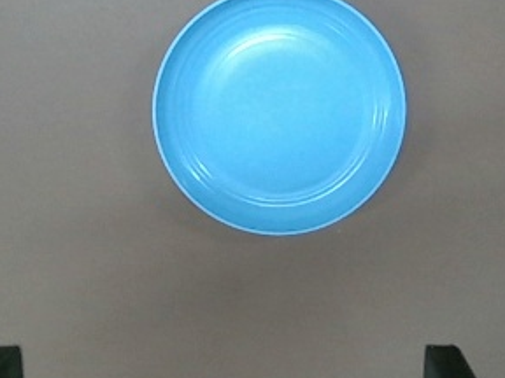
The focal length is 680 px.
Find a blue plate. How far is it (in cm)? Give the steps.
Location: (281, 104)
Opposite edges: (153, 111), (405, 111)
Span in pixels = 405 - 153 = 252 px
Real span ≈ 19.8 cm
Distance from the camera = focal length × real span / span in pixels = 680 × 19.8 / 252 = 53.4 cm
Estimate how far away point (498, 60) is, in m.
0.554
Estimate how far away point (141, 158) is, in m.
0.556
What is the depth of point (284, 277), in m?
0.572
